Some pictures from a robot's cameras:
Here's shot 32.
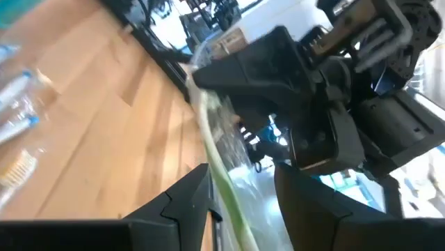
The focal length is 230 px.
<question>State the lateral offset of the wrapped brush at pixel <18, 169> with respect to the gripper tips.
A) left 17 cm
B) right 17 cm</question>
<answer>A</answer>
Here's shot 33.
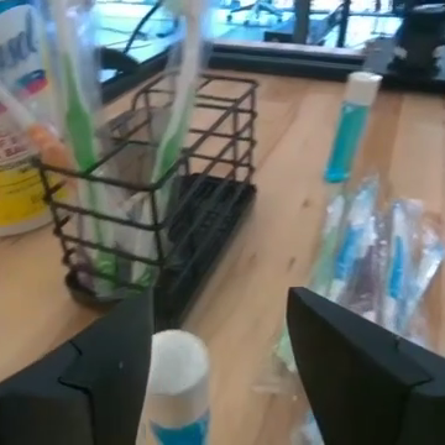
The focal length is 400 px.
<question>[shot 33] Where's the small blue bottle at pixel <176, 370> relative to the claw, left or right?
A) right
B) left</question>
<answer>B</answer>
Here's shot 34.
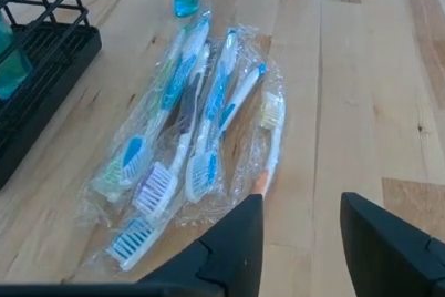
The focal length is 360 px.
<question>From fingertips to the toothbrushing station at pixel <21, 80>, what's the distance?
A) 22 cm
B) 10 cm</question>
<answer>A</answer>
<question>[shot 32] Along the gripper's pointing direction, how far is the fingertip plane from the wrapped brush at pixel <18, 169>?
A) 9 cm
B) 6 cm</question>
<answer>B</answer>
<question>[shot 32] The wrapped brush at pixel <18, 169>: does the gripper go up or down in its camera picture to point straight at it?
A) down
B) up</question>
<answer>A</answer>
